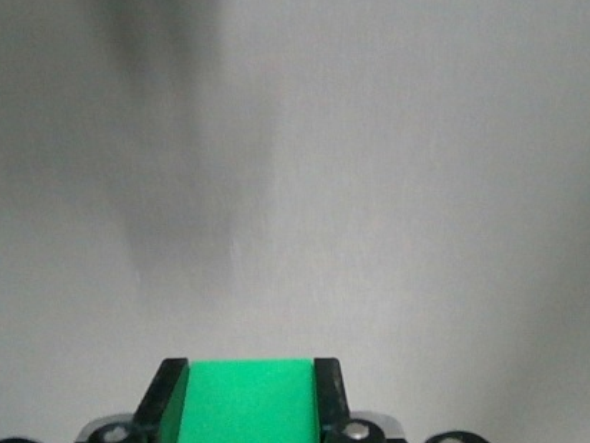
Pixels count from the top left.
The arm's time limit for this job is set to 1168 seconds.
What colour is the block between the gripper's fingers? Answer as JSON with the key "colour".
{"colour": "green"}

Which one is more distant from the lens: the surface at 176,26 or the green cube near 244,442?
the surface at 176,26

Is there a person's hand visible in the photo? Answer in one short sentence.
No, there is no person's hand visible.

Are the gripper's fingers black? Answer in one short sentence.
Yes, the gripper's fingers are black.

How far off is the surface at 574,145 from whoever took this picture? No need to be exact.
about 244 mm

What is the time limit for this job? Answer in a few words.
1168 seconds

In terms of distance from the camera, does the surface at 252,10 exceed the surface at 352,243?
nope

